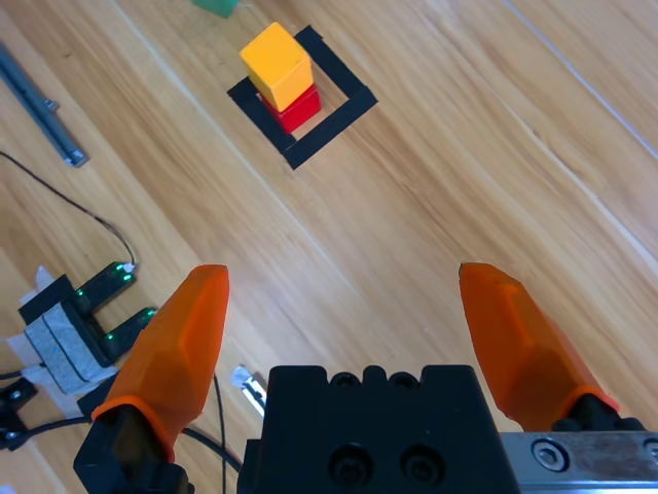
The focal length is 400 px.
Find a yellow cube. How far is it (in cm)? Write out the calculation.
Position in the image: (278, 62)
Opposite edges: (254, 39), (301, 93)
Size in pixels = √((301 − 254)² + (93 − 39)²) = 72 px
True size ≈ 5.3 cm
Depth = focal length × true size / size in pixels = 400 × 5.3 / 72 = 29.4 cm
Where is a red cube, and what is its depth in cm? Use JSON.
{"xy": [306, 105], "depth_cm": 35.0}
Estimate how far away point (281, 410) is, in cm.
7.4
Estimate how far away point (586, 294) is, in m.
0.351
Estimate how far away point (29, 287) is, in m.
0.377
